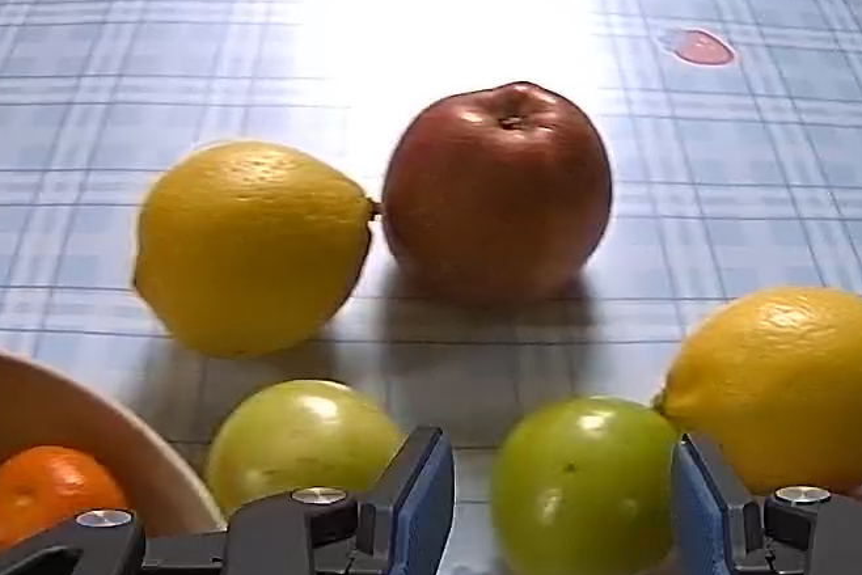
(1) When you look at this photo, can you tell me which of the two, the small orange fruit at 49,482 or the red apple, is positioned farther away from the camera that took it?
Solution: the red apple
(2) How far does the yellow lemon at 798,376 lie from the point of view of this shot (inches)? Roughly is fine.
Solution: about 9 inches
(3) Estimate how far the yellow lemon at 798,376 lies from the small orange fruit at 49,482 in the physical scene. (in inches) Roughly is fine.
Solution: about 7 inches
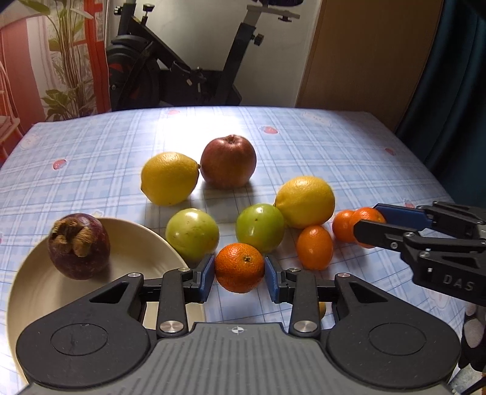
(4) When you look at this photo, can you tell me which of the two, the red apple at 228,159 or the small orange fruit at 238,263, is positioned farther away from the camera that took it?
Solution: the red apple
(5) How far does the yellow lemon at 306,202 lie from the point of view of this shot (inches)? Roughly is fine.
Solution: about 8 inches
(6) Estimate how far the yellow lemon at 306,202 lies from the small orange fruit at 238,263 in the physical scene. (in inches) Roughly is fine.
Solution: about 4 inches
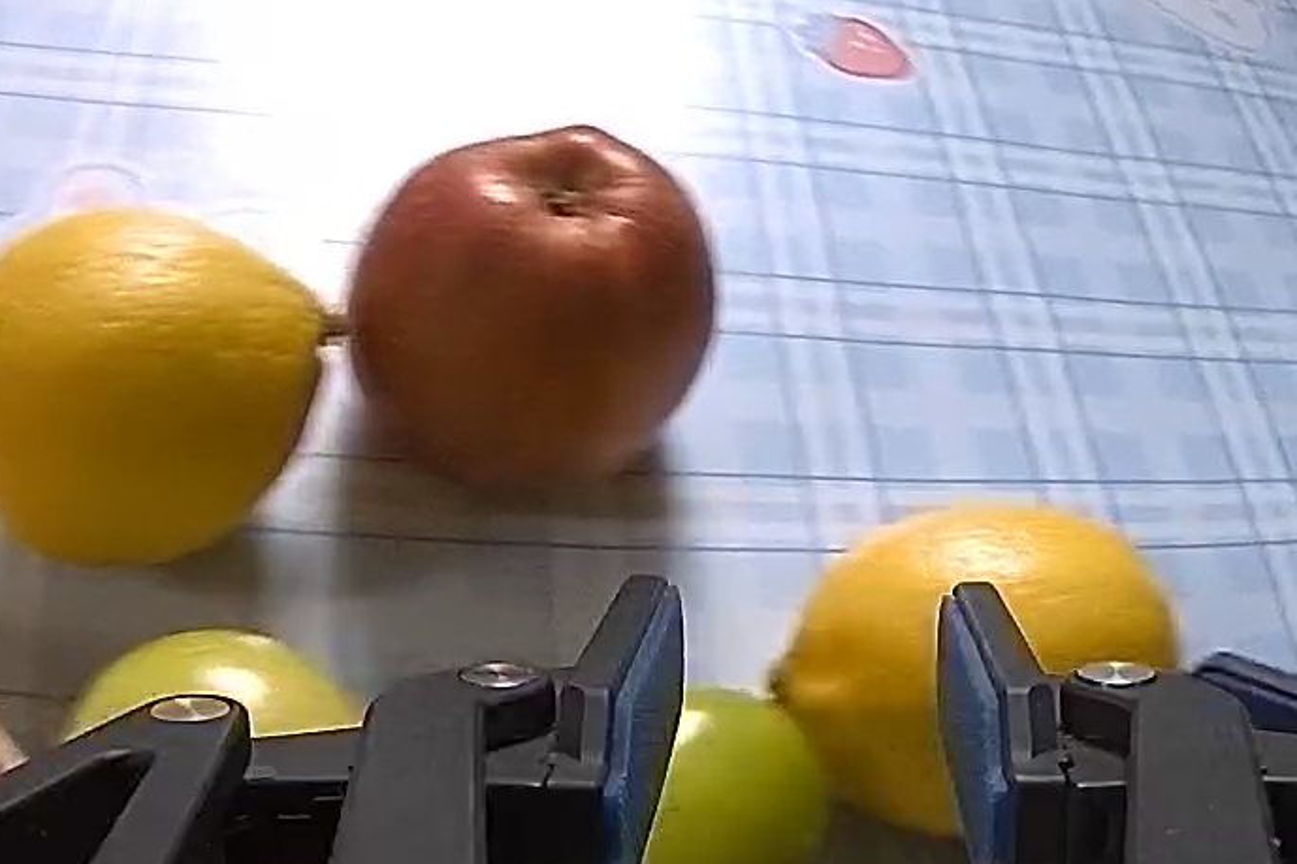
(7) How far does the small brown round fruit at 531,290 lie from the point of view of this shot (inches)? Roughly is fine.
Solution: about 8 inches
